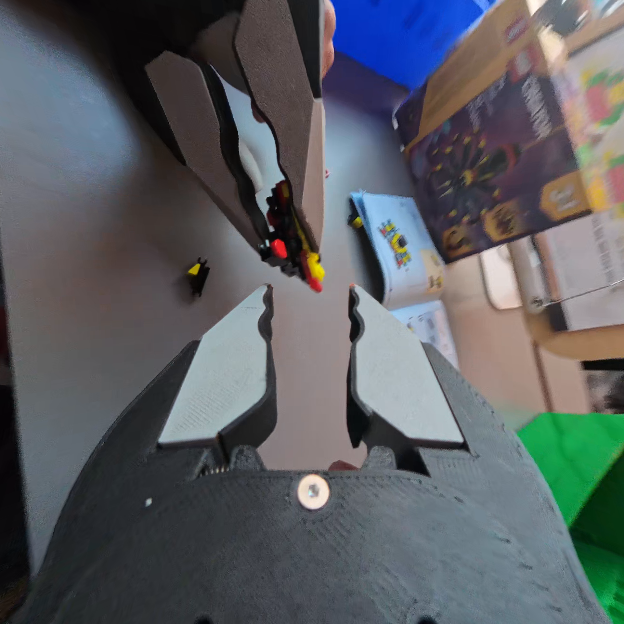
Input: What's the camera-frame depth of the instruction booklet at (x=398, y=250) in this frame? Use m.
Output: about 0.271 metres
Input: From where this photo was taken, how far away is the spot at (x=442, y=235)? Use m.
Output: about 0.319 metres
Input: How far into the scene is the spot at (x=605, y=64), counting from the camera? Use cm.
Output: about 26.3 centimetres
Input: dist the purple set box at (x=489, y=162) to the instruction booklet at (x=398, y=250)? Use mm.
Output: about 123 millimetres
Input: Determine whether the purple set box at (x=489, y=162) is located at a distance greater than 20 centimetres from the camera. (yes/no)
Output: yes
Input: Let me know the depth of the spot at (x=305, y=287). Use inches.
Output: about 9.1 inches
